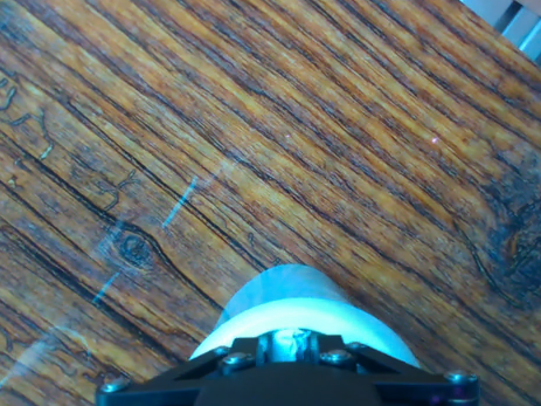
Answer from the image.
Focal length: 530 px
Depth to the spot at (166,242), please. 0.391 metres.
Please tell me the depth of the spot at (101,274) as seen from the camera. 0.392 metres.
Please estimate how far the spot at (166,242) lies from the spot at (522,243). 0.269 metres.
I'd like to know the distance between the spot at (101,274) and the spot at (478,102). 0.304 metres.
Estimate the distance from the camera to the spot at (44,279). 0.392 metres.
